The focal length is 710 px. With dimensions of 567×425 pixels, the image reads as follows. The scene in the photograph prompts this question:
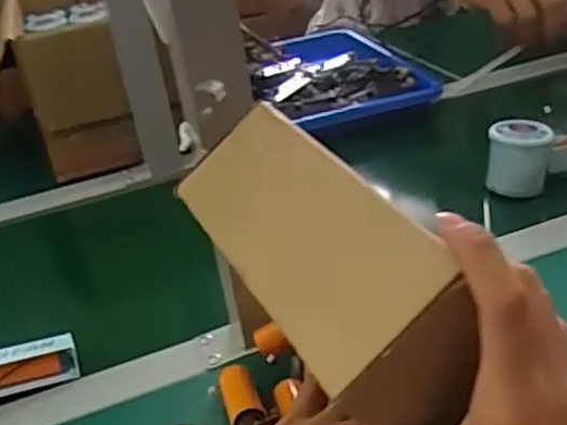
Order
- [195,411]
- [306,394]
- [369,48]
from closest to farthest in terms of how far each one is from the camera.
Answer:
[306,394], [195,411], [369,48]

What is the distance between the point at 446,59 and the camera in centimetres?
103.6

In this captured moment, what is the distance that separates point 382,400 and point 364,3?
1043mm

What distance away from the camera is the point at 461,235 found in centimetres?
25.3

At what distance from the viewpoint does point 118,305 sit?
843 mm

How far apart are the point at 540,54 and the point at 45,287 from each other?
71.9 centimetres

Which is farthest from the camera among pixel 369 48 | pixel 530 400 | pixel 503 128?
pixel 369 48

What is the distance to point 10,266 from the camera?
815 mm

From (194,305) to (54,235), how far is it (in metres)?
0.18

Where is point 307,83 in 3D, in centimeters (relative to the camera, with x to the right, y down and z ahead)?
(2.9, -15.8, 86.8)

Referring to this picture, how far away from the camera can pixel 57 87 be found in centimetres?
76.4

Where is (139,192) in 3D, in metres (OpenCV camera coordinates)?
(-0.159, -0.022, 0.791)

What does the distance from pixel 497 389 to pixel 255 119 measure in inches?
7.98

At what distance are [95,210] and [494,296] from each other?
62.9 cm

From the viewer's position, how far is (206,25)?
92.4 cm

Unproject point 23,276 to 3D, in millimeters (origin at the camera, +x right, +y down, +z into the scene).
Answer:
(-299, 74, 823)

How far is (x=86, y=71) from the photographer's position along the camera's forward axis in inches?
29.57

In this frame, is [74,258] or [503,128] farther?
[74,258]

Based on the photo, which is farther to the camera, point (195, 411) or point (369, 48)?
point (369, 48)

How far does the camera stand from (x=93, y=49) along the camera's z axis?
2.437 ft

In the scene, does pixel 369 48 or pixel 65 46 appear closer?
pixel 65 46

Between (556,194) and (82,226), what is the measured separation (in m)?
0.51

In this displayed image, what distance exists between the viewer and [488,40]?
99.6 centimetres
